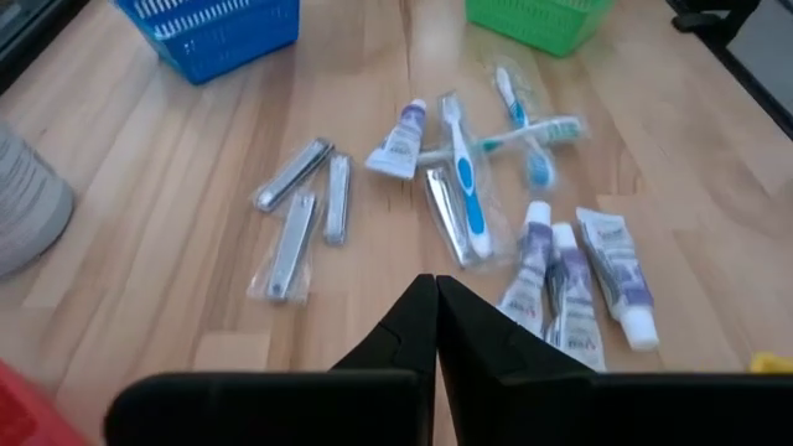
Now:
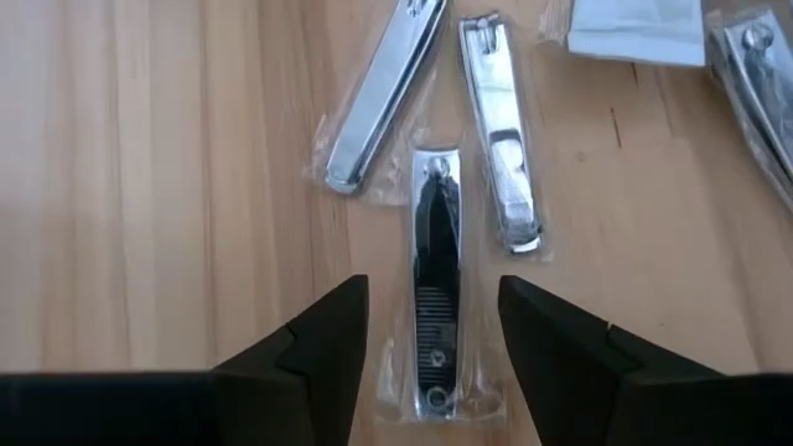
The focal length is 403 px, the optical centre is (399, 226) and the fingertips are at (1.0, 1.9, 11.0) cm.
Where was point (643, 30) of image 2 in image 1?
[392, 163]
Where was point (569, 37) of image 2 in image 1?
[366, 161]
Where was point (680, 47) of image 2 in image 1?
[405, 171]
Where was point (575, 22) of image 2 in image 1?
[369, 157]
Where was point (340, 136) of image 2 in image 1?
[269, 186]
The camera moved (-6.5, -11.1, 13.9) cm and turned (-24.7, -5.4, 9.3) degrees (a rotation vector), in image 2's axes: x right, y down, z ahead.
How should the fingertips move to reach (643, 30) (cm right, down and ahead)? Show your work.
Match in image 1: (392, 163)
Lens distortion: small
Corrected for the turn = (392, 163) rotated by (24.7, 5.4, -9.3) degrees = (405, -42)
Parallax in x = 405 - 643 = -238 px
Pixels from centre = 405 - 399 = 6 px
Depth = (focal length · move right - pixels from centre · move ahead) / parallax = (403 · (-6.5) - 6 · 13.9) / (-238) = (-2619.5 - 83.4) / (-238) = -2702.9 / (-238) = 11.4 cm
Right of the camera = (x - centre x) · depth / focal length = (643 - 399) · 11.4 / 403 = 6.9 cm
Down from the camera = (y - centre y) · depth / focal length = (30 - 226) · 11.4 / 403 = -5.5 cm
Offset = (right, down, depth) - fingertips = (6.9, -5.5, 11.4) - (1.0, 1.9, 11.0) = (5.9, -7.4, 0.4) cm
Is that point where the fingertips would close? no
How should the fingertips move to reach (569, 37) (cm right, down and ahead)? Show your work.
Match in image 1: (366, 161)
Lens distortion: small
Corrected for the turn = (366, 161) rotated by (24.7, 5.4, -9.3) degrees = (374, -38)
Parallax in x = 374 - 569 = -195 px
Pixels from centre = 374 - 399 = -25 px
Depth = (focal length · move right - pixels from centre · move ahead) / parallax = (403 · (-6.5) - (-25) · 13.9) / (-195) = (-2619.5 - (-347.5)) / (-195) = -2272 / (-195) = 11.7 cm
Right of the camera = (x - centre x) · depth / focal length = (569 - 399) · 11.7 / 403 = 4.9 cm
Down from the camera = (y - centre y) · depth / focal length = (37 - 226) · 11.7 / 403 = -5.5 cm
Offset = (right, down, depth) - fingertips = (4.9, -5.5, 11.7) - (1.0, 1.9, 11.0) = (3.9, -7.4, 0.7) cm
Is that point where the fingertips would close? no
